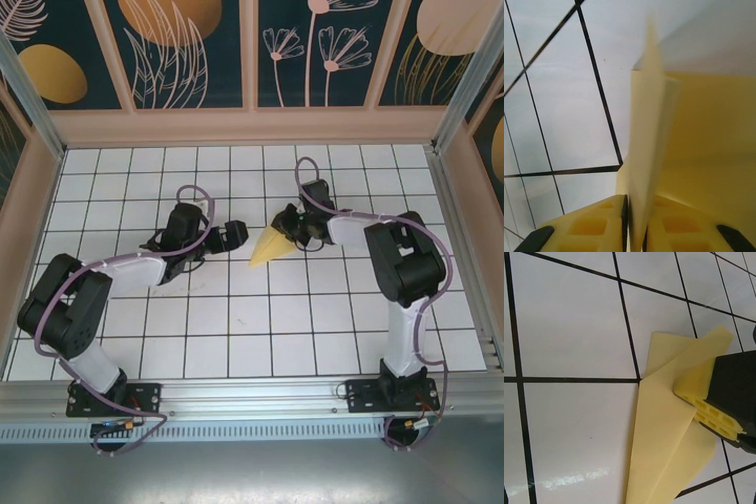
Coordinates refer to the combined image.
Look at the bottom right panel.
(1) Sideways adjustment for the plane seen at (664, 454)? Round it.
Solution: 1 inch to the right
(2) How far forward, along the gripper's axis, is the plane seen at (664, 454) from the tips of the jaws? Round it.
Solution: about 4 inches
